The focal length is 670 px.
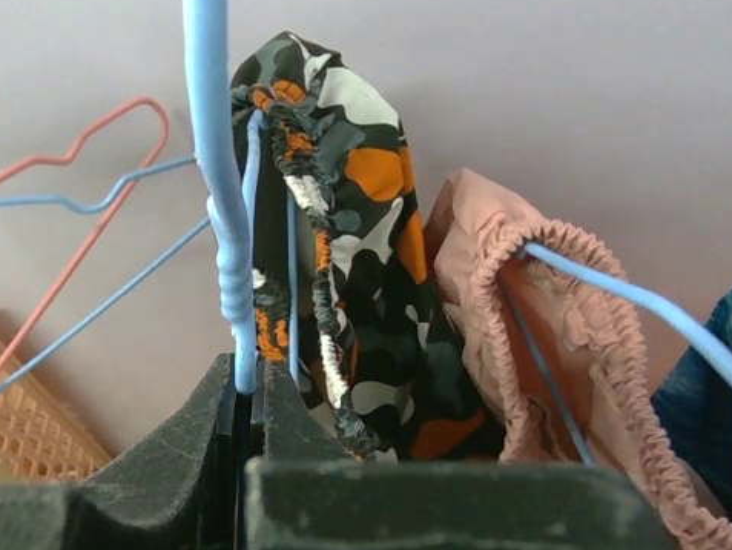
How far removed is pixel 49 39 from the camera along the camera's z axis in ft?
1.230

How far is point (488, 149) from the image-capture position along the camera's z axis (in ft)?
1.429

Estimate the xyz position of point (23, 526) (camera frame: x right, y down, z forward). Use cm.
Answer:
(-1.7, 1.2, 3.0)

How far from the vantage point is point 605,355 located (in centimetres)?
21.0

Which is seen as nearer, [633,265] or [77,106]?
[77,106]

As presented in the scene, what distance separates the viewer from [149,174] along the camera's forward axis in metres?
0.440

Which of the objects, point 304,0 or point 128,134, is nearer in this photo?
point 304,0

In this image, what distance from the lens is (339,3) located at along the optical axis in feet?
1.211

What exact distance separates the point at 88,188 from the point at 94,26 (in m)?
0.118

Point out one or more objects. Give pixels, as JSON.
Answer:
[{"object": "light-blue hanger", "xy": [209, 112]}]

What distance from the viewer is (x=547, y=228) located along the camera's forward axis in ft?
0.693

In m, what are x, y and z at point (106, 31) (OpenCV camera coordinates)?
(-0.151, -0.141, 0.373)

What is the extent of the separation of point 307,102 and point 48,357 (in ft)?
1.450

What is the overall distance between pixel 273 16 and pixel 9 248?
278 millimetres

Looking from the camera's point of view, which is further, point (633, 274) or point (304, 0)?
point (633, 274)

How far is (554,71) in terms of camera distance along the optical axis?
0.401 metres

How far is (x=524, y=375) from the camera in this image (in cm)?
23.4
